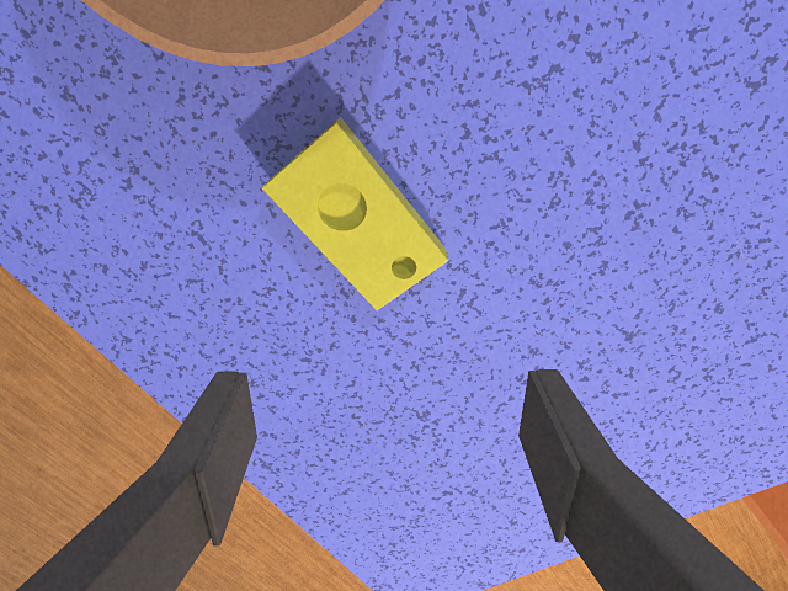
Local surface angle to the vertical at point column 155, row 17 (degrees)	19
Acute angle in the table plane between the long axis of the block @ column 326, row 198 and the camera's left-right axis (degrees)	51
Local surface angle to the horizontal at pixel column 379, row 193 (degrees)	0
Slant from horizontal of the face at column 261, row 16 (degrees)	51
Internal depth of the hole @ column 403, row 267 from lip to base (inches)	0.3
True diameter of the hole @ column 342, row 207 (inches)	1.1
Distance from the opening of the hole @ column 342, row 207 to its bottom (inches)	0.2
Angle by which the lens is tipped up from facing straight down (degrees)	28
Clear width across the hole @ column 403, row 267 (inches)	0.6
